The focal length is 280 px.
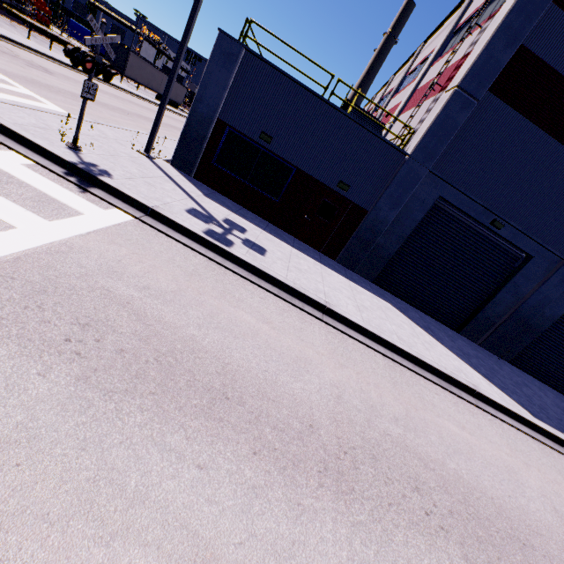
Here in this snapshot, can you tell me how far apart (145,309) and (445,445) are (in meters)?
5.90

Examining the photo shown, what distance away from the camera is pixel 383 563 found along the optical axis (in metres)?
2.92

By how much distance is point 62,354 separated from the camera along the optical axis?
118 inches

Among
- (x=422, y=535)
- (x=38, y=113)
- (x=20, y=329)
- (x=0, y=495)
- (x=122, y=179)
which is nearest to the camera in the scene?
(x=0, y=495)

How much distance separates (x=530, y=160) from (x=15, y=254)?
49.6 ft

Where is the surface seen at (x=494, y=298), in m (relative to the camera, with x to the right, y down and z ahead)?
(9.53, 0.73, 12.62)

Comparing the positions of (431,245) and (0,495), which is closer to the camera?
(0,495)

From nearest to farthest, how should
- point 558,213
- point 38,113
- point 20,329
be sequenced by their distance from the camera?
1. point 20,329
2. point 38,113
3. point 558,213

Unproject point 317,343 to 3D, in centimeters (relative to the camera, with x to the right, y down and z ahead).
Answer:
(77, 132, 607)

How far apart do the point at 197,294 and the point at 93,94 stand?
597cm

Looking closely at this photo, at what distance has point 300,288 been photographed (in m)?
7.38

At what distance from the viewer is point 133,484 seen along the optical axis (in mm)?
2393

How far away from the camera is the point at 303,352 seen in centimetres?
546

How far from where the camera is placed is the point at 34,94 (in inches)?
421

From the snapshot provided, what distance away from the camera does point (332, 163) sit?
11125 millimetres

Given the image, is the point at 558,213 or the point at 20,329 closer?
the point at 20,329

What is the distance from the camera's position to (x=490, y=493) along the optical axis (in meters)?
4.84

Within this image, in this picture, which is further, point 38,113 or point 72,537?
point 38,113

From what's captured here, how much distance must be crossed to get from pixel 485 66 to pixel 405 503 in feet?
41.9

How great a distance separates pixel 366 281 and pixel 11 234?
11169 mm

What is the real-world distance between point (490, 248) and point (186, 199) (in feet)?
40.9

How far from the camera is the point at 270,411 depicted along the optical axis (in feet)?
12.5

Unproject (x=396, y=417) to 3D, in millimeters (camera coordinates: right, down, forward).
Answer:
(2134, 2530, 5273)
